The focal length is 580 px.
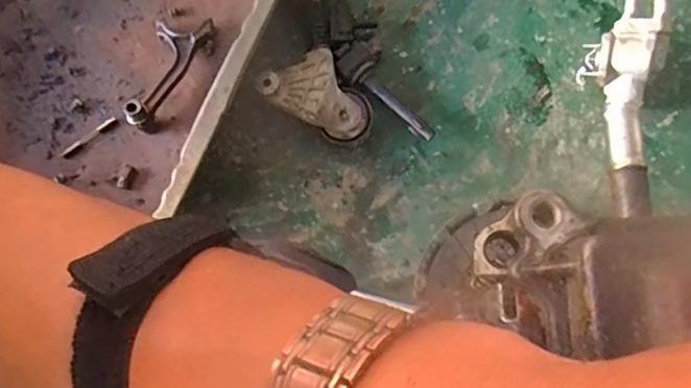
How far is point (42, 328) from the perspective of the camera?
16.2 cm

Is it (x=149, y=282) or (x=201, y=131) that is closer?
(x=149, y=282)

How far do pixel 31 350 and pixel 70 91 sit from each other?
63.3cm

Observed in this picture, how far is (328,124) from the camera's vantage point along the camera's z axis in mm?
695

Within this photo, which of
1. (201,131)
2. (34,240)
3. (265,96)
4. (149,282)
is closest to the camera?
(149,282)

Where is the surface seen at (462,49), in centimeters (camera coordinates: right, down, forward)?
(15.3, -18.8, 75.7)

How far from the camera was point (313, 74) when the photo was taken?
0.698 metres

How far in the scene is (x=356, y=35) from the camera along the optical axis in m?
0.734

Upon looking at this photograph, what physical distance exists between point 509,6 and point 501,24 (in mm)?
28

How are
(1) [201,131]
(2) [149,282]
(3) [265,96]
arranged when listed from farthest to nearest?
(3) [265,96], (1) [201,131], (2) [149,282]

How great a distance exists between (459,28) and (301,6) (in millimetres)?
210

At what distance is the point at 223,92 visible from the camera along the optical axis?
24.45 inches

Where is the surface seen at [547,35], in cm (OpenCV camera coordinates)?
(26.5, -20.8, 76.4)

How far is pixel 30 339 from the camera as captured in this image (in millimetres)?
164

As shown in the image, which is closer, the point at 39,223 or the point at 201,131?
the point at 39,223

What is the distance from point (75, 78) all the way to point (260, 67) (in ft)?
0.755

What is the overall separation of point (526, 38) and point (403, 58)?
0.551ft

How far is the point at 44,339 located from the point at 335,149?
0.570 meters

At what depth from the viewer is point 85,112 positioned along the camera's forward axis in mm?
716

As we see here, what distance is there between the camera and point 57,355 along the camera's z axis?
0.160 metres

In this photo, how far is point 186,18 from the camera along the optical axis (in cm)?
74.3

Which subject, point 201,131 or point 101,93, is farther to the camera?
point 101,93

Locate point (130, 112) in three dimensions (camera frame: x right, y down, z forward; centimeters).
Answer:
(-24.6, -9.4, 66.8)
